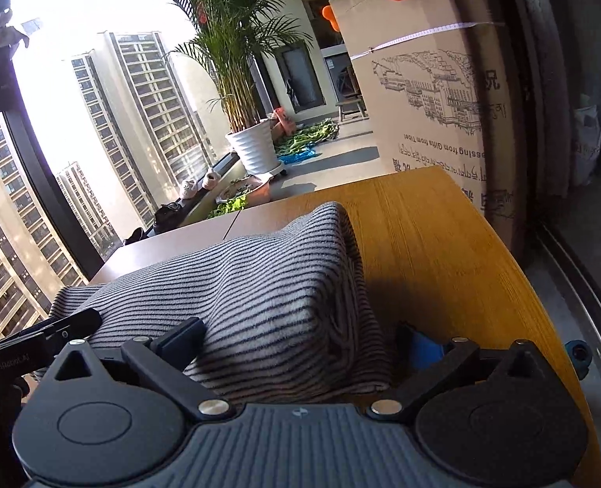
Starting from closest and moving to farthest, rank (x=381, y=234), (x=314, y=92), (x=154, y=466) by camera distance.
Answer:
(x=154, y=466) → (x=381, y=234) → (x=314, y=92)

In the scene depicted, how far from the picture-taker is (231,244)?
169mm

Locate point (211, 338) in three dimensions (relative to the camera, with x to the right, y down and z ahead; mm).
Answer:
(-37, 40, 116)

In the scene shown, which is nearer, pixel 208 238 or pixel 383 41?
pixel 208 238

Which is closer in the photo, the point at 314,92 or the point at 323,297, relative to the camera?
the point at 323,297

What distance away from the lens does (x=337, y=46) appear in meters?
3.10

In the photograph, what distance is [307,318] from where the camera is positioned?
0.10 m

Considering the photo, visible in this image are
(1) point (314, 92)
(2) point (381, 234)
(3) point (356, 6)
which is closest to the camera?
(2) point (381, 234)

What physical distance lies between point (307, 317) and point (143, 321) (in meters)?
0.10

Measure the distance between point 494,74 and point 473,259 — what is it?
1.535 ft

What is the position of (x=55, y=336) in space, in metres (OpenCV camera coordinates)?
(-0.156, 0.057, 0.131)

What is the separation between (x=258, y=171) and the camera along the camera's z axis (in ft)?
6.61

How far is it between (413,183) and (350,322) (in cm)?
22.2

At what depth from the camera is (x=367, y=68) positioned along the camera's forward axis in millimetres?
711

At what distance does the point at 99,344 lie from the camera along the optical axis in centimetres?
14.3

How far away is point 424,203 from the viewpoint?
0.26m

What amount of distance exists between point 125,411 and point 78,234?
1138 mm

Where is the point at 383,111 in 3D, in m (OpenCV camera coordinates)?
(0.235, -0.380, 0.757)

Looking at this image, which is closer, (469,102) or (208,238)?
(208,238)

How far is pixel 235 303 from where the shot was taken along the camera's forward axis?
11.9 cm

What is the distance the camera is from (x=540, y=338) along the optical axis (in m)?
0.11

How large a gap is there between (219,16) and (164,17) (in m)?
1.26
